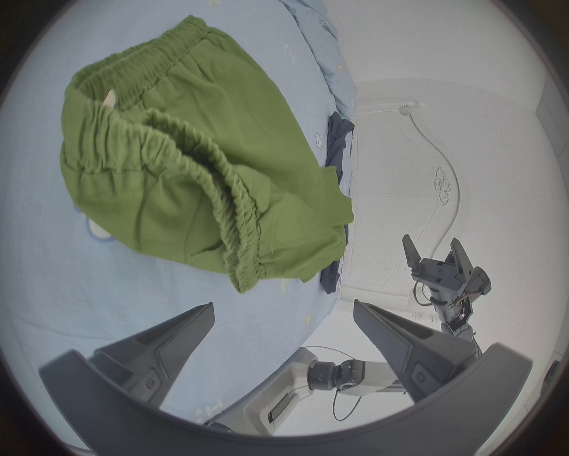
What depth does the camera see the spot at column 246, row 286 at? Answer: around 13.4 cm
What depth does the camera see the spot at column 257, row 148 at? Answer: around 12.2 cm
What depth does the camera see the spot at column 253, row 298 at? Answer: around 19.3 cm
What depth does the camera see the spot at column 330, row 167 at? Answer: around 38.5 cm
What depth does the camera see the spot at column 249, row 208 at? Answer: around 10.1 cm
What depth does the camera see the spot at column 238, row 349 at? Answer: around 16.8 cm
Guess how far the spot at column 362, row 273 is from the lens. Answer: around 75.0 cm
